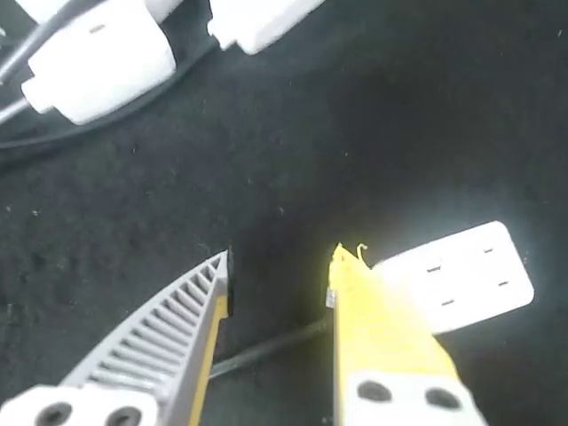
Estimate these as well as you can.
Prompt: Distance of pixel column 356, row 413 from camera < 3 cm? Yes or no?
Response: no

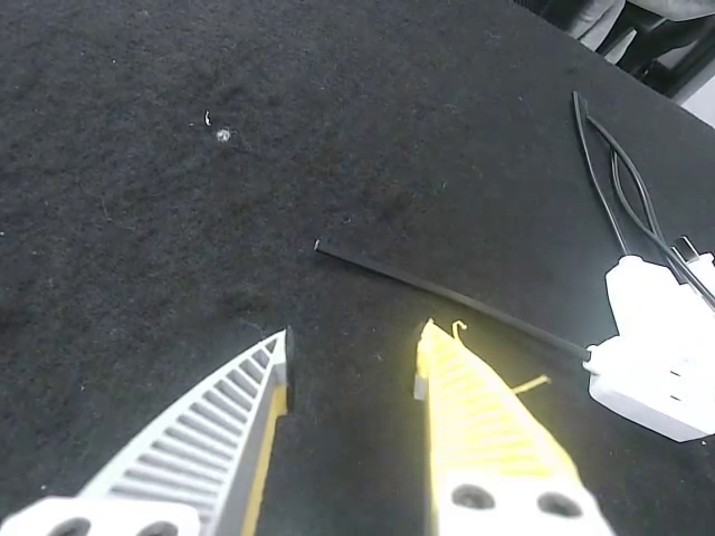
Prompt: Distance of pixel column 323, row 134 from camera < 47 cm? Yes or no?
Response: yes

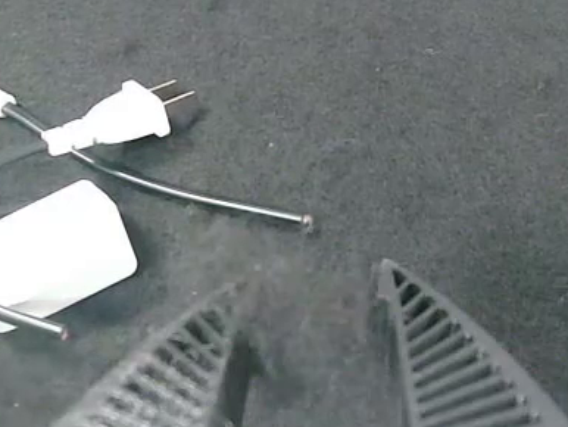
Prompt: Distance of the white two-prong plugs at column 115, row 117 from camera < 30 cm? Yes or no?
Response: yes

